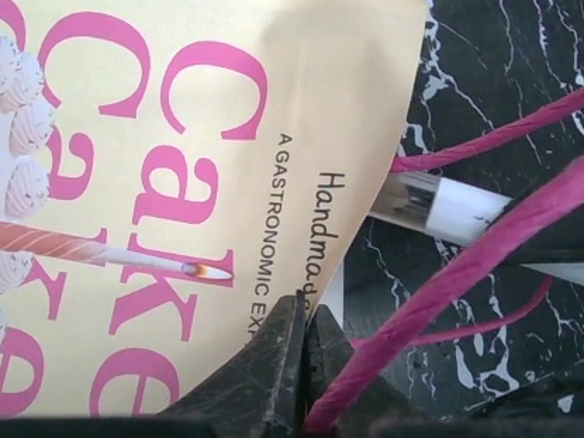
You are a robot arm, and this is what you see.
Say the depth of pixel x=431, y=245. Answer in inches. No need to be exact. About 14 in
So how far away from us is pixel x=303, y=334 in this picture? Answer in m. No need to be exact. About 0.12 m
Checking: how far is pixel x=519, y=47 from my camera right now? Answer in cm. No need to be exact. About 39 cm
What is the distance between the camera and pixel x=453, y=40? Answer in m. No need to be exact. About 0.37 m
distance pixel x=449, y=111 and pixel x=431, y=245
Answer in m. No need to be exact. About 0.08 m
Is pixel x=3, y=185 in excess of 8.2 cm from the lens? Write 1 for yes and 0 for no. 1
